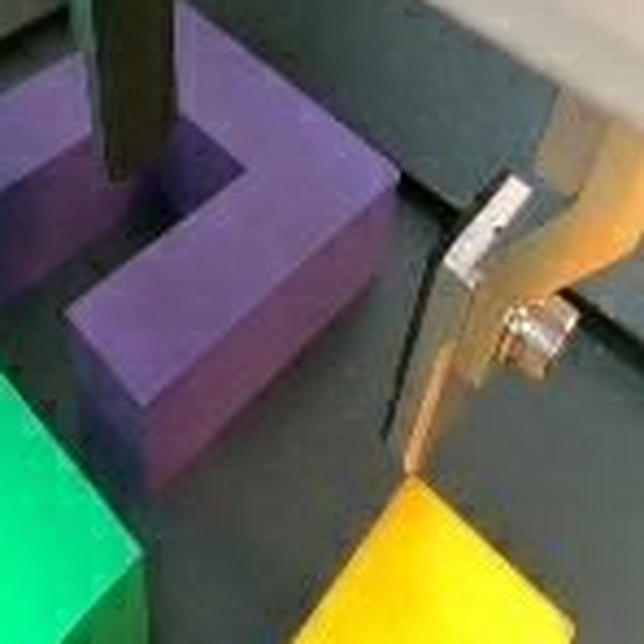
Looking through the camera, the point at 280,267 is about 18.0 cm away.
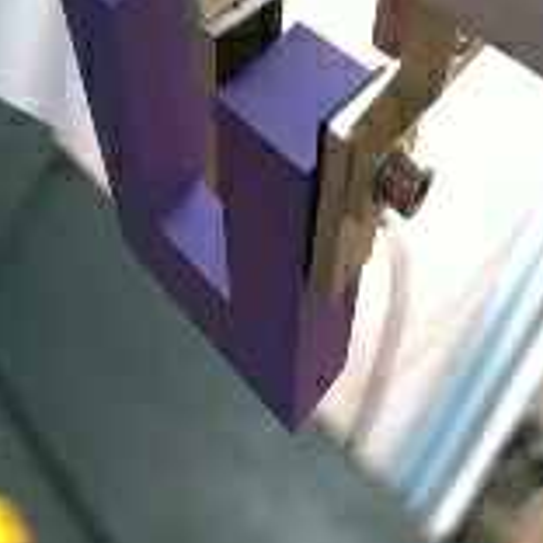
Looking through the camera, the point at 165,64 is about 17.0 cm away.
